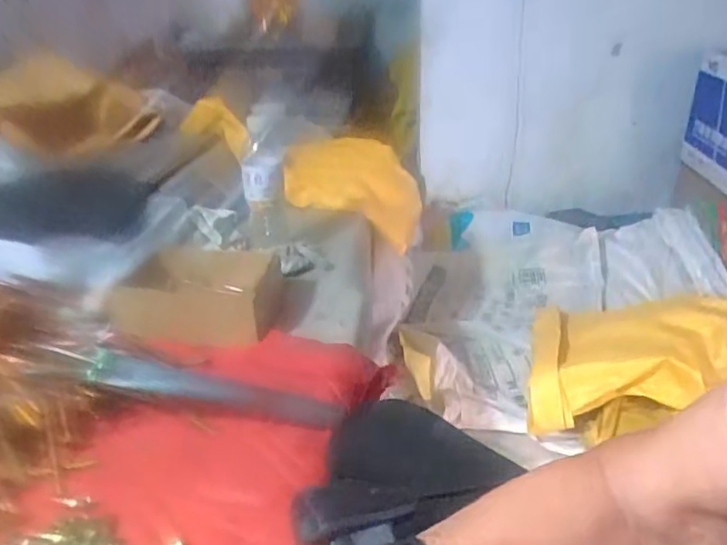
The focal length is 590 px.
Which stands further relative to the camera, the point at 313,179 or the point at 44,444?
the point at 313,179

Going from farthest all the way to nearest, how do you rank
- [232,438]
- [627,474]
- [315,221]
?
[315,221]
[232,438]
[627,474]

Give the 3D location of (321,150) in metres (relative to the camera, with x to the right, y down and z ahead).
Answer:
(-0.089, -0.260, 1.269)

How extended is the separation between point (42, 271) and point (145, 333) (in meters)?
0.28

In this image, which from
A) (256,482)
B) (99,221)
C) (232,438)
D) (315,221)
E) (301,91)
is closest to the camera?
(256,482)

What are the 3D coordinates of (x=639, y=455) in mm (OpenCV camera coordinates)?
(154, 102, 331)

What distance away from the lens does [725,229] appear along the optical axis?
1.63m

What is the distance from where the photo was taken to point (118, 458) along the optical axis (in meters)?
0.54

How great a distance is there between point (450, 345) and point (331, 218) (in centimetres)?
51.8

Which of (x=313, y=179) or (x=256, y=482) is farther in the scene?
(x=313, y=179)

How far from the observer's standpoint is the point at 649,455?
0.33 metres

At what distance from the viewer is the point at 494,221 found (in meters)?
1.75

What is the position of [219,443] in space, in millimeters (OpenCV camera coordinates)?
(-129, 154, 535)

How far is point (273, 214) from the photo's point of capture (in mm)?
945

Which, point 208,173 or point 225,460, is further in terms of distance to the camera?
point 208,173

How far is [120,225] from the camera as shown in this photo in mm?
870

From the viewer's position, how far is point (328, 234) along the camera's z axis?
3.696ft

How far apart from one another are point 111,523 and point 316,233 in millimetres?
705

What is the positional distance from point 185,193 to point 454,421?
71.2 cm

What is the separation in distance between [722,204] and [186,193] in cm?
138.9

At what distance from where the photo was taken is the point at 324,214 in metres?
1.13

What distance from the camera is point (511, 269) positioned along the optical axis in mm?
1591

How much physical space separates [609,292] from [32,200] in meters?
1.37
